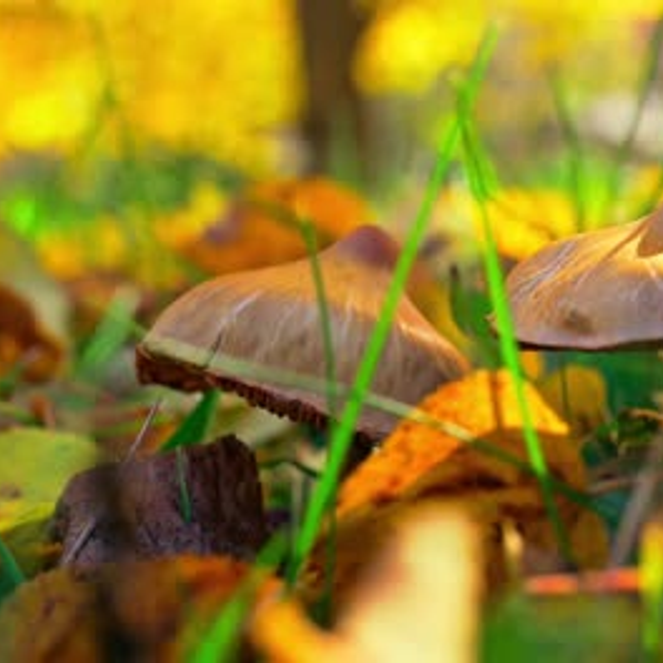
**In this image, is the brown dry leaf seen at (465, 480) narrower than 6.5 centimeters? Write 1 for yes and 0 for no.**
1

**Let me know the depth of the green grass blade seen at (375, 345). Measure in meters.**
around 0.309 meters

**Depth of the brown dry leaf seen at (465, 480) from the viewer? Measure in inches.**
around 12.8 inches

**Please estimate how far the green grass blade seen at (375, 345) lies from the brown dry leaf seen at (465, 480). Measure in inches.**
around 1.0 inches

